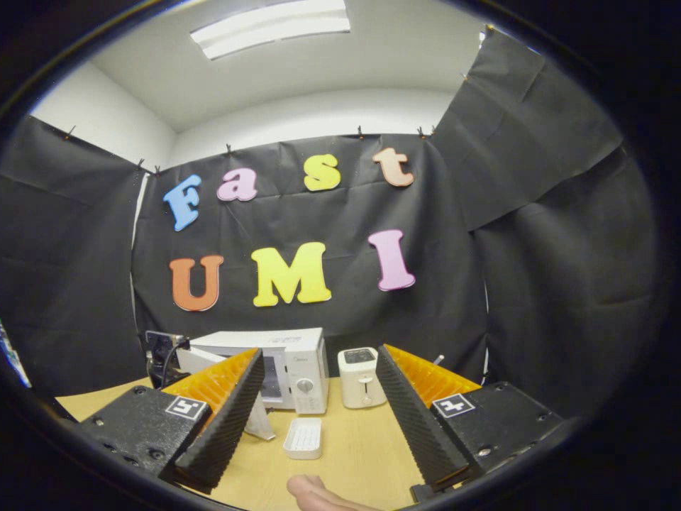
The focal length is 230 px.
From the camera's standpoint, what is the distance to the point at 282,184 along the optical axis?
1128 mm

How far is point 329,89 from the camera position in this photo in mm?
1793

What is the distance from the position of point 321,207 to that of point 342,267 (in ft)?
1.15

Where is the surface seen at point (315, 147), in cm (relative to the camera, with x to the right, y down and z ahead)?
(-12.9, -71.8, 119.6)

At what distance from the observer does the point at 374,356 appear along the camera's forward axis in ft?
2.03

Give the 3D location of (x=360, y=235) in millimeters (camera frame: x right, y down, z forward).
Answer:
(92, -103, 1053)

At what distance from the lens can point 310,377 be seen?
1.598ft

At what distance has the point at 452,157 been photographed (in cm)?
98.9

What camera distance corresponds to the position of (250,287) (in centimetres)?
97.4

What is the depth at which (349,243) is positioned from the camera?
1044 mm

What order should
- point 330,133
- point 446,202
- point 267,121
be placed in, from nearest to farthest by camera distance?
point 446,202
point 330,133
point 267,121

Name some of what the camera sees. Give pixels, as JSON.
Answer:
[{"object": "counter", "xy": [351, 454]}]

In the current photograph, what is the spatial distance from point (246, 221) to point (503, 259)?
3.904ft

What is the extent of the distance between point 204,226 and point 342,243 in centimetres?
70.5

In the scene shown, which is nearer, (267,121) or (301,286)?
(301,286)

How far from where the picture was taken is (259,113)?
5.435ft

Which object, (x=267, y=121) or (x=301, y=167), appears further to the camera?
(x=267, y=121)

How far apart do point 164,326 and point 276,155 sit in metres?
1.23
